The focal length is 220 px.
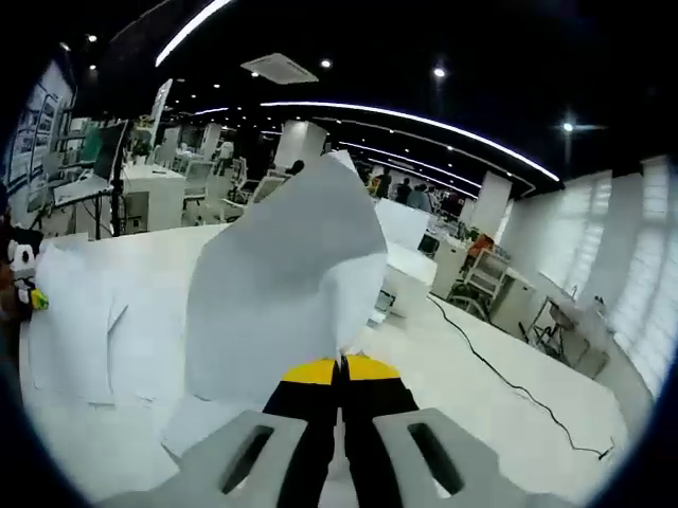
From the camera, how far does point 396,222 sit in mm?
842

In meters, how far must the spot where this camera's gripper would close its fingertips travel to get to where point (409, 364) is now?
0.379

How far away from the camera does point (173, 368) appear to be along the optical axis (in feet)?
0.783

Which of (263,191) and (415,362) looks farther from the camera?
(263,191)

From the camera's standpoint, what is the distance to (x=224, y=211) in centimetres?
193.2

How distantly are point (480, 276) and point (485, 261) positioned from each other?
203 mm

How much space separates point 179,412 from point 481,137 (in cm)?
445.7

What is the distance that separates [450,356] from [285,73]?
12.090ft

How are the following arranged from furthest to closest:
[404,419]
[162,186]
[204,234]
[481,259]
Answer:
1. [481,259]
2. [162,186]
3. [204,234]
4. [404,419]

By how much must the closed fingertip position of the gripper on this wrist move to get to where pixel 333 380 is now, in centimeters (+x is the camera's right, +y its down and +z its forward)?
(-1.4, -0.2, -4.1)

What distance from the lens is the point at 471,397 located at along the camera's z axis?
13.97 inches

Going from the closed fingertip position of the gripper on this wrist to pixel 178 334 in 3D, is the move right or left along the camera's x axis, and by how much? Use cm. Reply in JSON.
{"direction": "left", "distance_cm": 29.8}

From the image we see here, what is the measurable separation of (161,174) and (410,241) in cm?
220.1

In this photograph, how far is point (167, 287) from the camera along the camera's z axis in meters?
0.395

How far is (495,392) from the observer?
37.4cm

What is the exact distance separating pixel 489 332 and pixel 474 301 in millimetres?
2498

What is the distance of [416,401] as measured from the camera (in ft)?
1.097

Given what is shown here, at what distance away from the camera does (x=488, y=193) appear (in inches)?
167.82

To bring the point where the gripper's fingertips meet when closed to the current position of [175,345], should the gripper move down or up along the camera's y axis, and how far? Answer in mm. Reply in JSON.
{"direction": "down", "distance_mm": 94}

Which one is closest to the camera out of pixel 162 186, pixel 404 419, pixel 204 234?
pixel 404 419

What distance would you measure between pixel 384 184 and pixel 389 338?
5564 mm

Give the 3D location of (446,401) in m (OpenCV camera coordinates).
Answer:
(0.214, 0.290, 0.340)

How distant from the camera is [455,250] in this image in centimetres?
260.9

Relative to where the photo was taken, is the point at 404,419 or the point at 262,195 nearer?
the point at 404,419

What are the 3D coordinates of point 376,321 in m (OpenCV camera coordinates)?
(0.094, 0.164, 0.549)

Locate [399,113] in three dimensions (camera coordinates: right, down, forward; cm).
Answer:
(107.8, -258.1, 329.9)

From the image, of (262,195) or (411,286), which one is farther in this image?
(262,195)
